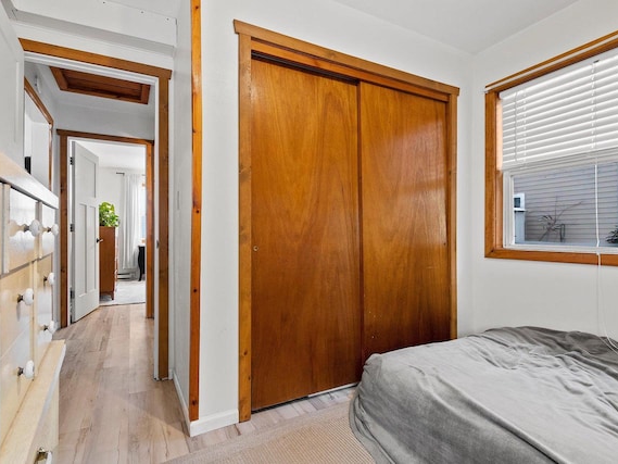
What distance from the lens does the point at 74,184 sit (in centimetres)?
342

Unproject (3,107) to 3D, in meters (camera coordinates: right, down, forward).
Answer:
(-1.40, -0.57, 1.42)

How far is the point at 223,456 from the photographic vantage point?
4.60 feet

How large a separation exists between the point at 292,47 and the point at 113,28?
1.14 m

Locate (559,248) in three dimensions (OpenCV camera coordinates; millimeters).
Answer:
(1642, 107, 2197)

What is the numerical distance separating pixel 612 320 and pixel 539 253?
1.69 feet

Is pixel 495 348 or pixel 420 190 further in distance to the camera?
pixel 420 190

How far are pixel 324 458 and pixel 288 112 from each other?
1.77 meters

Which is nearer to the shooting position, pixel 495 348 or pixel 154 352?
pixel 495 348

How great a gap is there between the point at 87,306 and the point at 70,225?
3.35 ft

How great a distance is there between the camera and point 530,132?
2.35 m

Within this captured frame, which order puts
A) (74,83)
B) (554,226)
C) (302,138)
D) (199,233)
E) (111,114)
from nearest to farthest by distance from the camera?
(199,233)
(302,138)
(554,226)
(74,83)
(111,114)

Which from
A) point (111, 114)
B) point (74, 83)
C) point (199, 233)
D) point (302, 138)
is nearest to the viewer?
point (199, 233)

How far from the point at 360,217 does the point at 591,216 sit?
1442mm

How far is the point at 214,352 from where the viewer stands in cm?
162

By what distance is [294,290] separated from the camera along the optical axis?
1917 mm

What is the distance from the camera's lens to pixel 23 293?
0.81m

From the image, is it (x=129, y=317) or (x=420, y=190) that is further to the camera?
(x=129, y=317)

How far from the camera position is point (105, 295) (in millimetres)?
4943

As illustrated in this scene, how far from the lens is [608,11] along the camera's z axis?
1.94m

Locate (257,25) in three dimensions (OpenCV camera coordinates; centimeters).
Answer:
(-28, -113, 175)

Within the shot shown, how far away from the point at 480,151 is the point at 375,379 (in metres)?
1.97

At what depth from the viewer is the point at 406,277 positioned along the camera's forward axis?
232 cm
